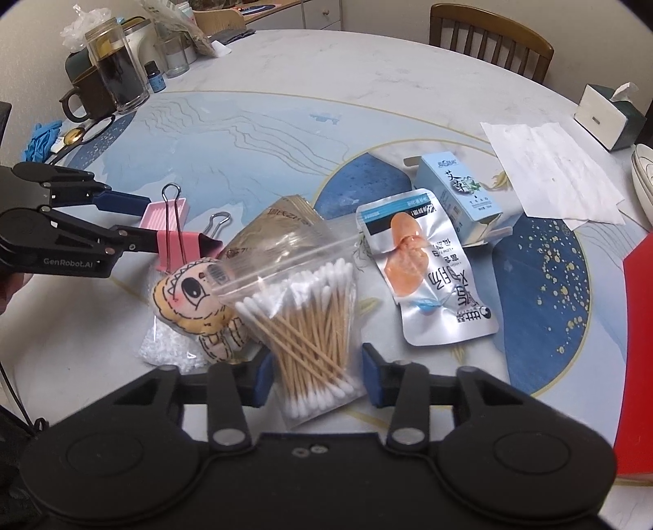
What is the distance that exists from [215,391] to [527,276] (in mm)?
223

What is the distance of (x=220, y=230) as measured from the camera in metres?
0.233

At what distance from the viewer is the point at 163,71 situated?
433 mm

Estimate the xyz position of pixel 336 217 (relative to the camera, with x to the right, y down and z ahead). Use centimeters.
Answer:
(1.2, -4.7, 23.0)

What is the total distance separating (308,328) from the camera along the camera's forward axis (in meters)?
0.132

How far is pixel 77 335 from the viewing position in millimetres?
196

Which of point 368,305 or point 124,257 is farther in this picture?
point 124,257

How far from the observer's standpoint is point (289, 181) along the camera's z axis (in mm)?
253

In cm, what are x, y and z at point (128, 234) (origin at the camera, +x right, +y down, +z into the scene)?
(-13.6, -3.2, 18.4)

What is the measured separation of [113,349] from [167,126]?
0.297m

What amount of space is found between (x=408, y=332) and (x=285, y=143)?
218 millimetres

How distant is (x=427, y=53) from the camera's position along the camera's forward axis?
0.398 m

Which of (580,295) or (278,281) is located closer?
(278,281)

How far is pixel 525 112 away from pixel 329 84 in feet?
0.903

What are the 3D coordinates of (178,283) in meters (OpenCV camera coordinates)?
(-0.070, 0.002, 0.139)

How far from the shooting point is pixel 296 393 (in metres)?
0.130

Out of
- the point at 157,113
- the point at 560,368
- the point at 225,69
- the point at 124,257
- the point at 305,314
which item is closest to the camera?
the point at 305,314

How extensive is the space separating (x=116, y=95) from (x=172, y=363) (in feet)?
1.606

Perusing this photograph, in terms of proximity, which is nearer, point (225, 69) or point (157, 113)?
point (157, 113)

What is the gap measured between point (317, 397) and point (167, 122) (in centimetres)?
40.1

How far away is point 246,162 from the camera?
0.890ft

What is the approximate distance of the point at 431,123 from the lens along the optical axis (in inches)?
11.25

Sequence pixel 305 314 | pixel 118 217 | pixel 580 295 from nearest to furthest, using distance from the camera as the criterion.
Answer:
pixel 305 314, pixel 580 295, pixel 118 217
